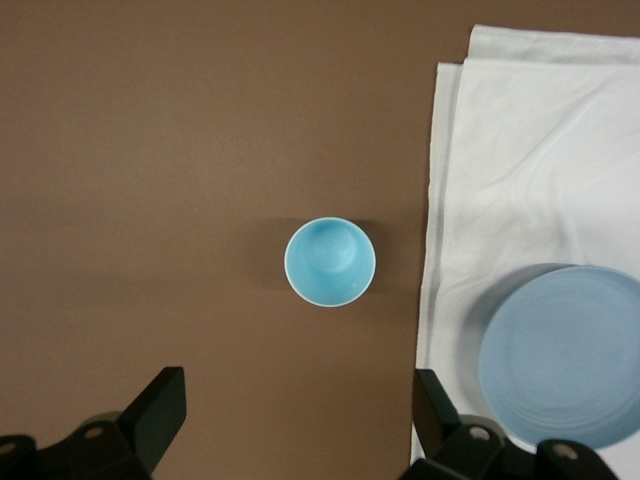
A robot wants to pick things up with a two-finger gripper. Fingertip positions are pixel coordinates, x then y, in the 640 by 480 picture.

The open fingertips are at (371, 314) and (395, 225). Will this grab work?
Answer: No

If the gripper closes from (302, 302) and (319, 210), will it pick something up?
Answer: Yes

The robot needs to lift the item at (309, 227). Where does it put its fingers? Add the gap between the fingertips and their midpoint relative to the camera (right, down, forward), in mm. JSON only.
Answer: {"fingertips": [[282, 260], [377, 258]], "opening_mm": 90, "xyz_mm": [7, 14, 368]}

